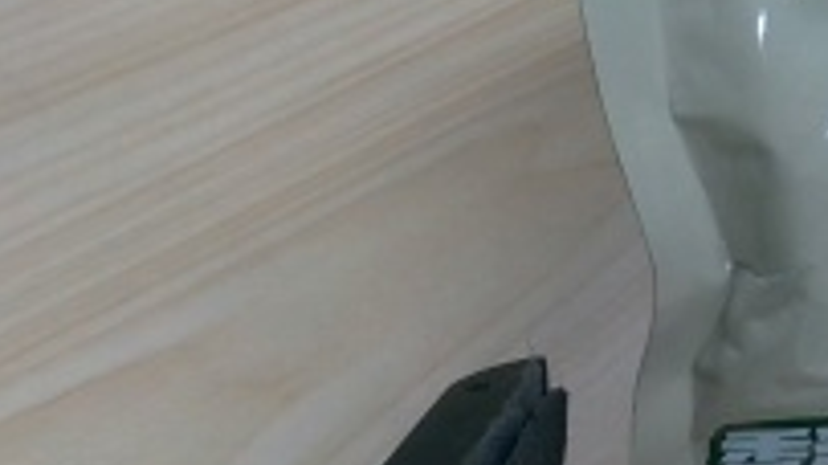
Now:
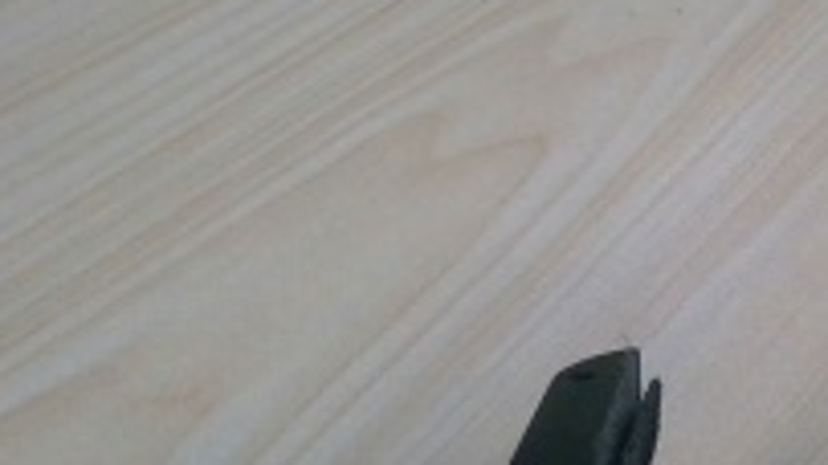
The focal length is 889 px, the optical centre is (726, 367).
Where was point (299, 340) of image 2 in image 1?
[389, 338]
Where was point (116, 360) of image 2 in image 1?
[204, 338]
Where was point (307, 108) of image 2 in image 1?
[413, 105]
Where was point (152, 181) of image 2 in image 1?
[254, 161]
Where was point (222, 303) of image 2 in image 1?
[314, 292]
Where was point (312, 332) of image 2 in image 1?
[402, 331]
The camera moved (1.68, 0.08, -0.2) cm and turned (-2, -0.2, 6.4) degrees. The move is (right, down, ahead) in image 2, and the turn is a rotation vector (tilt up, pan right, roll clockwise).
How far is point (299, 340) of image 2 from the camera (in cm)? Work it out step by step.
Match in image 1: (389, 338)
Lens distortion: small
Without the rotation = (389, 338) rotated by (2, 0.2, -6.4) degrees = (389, 345)
Parallax in x = 389 - 299 = 90 px
Pixels from centre = 389 - 726 = -337 px
Depth = (focal length * move right - pixels from centre * move ahead) / parallax = (889 * 1.68 - (-337) * (-0.2)) / 90 = (1493.52 - 67.4) / 90 = 1426.12 / 90 = 15.8 cm
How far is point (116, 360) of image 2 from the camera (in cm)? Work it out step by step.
Match in image 1: (204, 338)
Lens distortion: small
Without the rotation = (204, 338) rotated by (2, 0.2, -6.4) degrees = (206, 365)
Parallax in x = 206 - 116 = 90 px
Pixels from centre = 206 - 726 = -520 px
Depth = (focal length * move right - pixels from centre * move ahead) / parallax = (889 * 1.68 - (-520) * (-0.2)) / 90 = (1493.52 - 104) / 90 = 1389.52 / 90 = 15.4 cm
